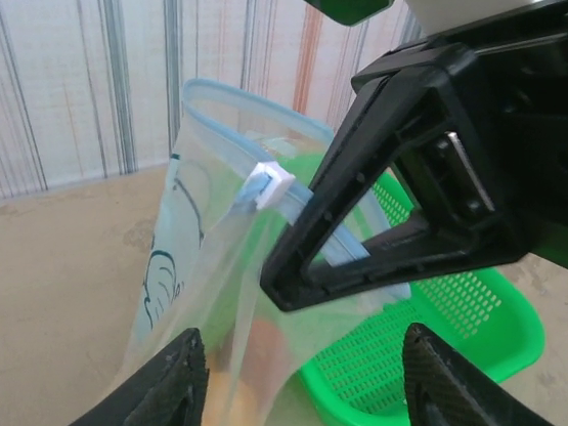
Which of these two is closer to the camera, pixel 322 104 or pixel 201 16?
pixel 201 16

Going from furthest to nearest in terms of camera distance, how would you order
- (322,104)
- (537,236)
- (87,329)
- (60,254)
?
(322,104) → (60,254) → (87,329) → (537,236)

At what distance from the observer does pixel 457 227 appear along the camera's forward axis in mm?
121

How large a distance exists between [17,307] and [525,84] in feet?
1.661

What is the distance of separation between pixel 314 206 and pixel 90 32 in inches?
21.55

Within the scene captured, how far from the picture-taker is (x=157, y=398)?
6.8cm

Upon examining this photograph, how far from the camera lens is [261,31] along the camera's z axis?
2.217 feet

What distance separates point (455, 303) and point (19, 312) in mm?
492

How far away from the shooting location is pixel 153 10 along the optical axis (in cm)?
56.2

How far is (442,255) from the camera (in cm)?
12.0

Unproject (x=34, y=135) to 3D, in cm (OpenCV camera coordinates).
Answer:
(-35.4, -11.0, 57.0)

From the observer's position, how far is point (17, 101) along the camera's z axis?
0.535 meters

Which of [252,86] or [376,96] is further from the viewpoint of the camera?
[252,86]

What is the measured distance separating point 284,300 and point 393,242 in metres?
0.044

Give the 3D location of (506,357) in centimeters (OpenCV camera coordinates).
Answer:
(21.2, 13.8, 37.2)

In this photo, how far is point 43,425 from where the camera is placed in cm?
35.3

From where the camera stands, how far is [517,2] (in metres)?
0.100
